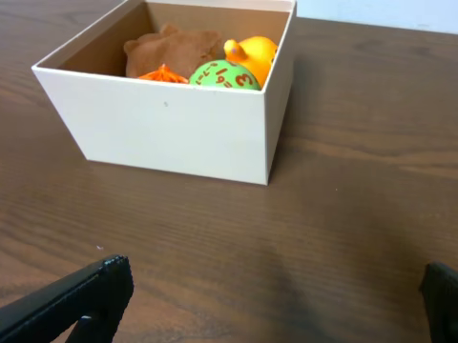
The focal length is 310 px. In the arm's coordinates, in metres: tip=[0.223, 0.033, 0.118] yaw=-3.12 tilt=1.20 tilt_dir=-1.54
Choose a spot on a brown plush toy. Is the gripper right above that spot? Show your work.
Brown plush toy: pixel (176, 48)
Where the gripper would land: below the image
Offset right in the image ≈ -0.103 m
Offset up in the image ≈ 0.268 m
Image right, in the arm's axes = (cos(yaw), sin(yaw)) = (cos(-3.12), sin(-3.12)) = (-1.000, -0.022)
Image up, in the arm's axes = (-sin(yaw), cos(yaw)) = (0.022, -1.000)
Move = offset right * image right + offset up * image up = -0.103 * (-1.000, -0.022) + 0.268 * (0.022, -1.000) = (0.109, -0.266) m
Goal = tip + move = (0.223, 0.033) + (0.109, -0.266) = (0.332, -0.233) m
Distance to move = sqrt(0.109^2 + (-0.266)^2) = 0.287 m
Lined up (within 0.02 m)? 0.287 >= 0.02, so no
